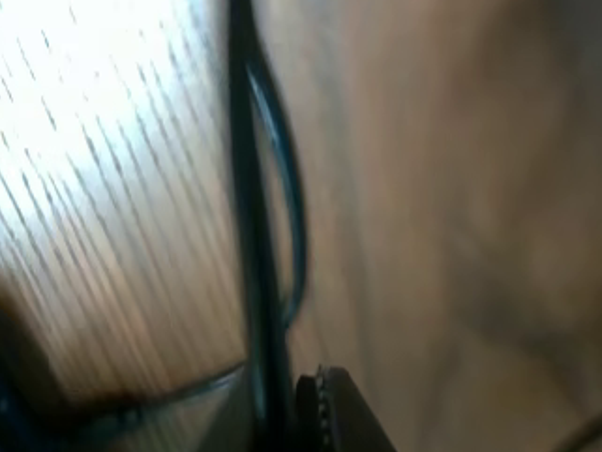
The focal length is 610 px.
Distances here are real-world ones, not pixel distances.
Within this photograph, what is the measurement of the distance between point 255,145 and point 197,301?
0.06m

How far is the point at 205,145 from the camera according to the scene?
0.17 metres

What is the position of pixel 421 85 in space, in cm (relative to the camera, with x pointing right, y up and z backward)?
(3.2, 3.8, -16.3)

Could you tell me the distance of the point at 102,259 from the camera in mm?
196

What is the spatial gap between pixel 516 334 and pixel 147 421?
0.14 metres

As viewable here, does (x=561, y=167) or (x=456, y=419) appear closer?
(x=561, y=167)

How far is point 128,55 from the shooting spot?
0.16 meters

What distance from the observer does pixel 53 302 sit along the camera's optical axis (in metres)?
0.21

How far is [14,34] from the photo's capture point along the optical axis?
160mm

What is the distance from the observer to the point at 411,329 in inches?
8.09

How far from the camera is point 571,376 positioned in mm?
213

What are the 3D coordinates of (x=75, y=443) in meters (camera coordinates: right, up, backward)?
(-0.087, -0.084, -0.240)

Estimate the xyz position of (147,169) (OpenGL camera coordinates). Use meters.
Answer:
(-0.046, 0.017, -0.179)

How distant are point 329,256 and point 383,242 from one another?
0.057 feet

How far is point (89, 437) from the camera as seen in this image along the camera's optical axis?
23.9 cm

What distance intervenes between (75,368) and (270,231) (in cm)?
9.3

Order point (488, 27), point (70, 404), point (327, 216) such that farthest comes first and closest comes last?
point (70, 404) > point (327, 216) > point (488, 27)

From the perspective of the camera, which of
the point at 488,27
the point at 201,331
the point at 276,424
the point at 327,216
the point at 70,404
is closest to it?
the point at 276,424

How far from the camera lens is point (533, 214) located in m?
0.18

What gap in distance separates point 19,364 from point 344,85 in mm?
155

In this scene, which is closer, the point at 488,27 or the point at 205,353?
the point at 488,27

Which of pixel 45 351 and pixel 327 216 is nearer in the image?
pixel 327 216
